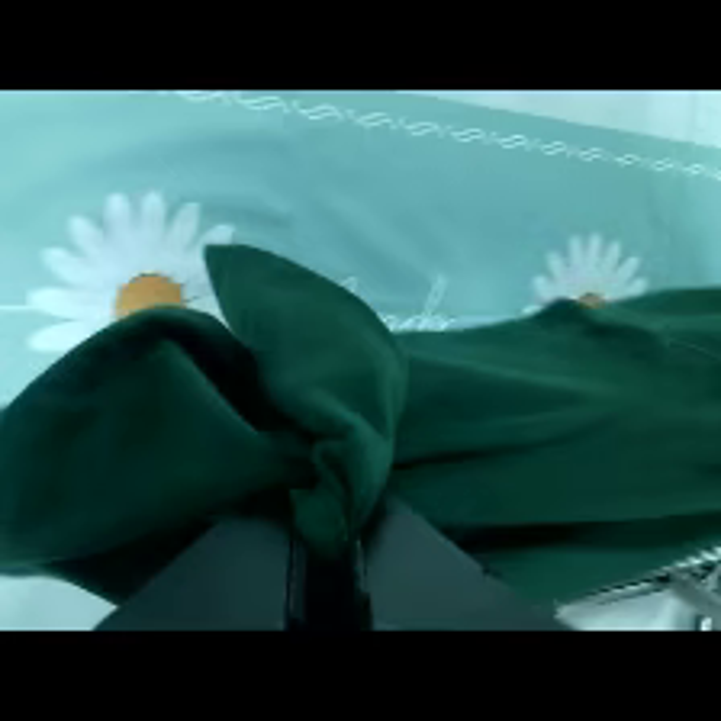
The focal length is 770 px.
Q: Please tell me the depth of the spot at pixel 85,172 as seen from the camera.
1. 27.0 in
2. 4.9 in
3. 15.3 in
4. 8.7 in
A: 3. 15.3 in
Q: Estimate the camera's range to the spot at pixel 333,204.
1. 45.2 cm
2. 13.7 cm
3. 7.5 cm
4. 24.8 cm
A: 1. 45.2 cm
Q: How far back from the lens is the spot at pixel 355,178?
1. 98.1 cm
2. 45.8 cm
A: 2. 45.8 cm
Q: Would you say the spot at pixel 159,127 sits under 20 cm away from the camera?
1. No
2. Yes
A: 1. No
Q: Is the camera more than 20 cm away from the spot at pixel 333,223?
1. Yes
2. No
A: 1. Yes
